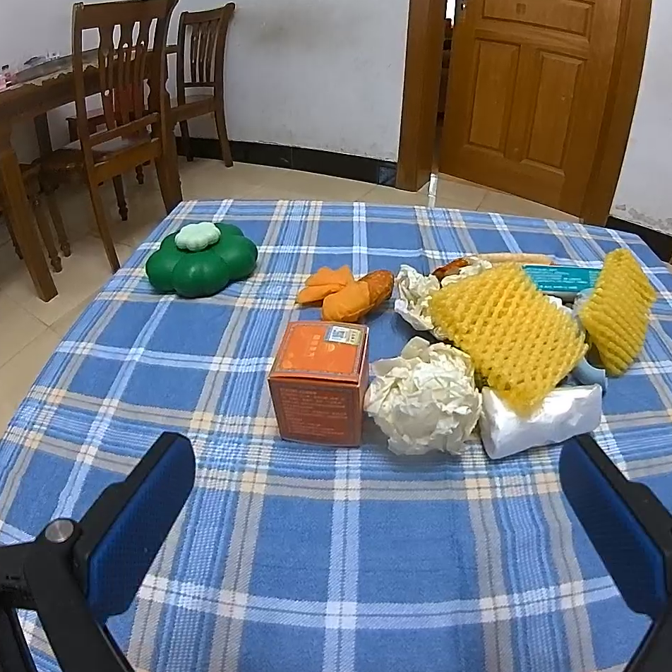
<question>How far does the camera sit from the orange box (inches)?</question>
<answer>7.7 inches.</answer>
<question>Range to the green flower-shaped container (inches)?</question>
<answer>12.4 inches.</answer>
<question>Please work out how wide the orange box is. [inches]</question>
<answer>1.8 inches.</answer>
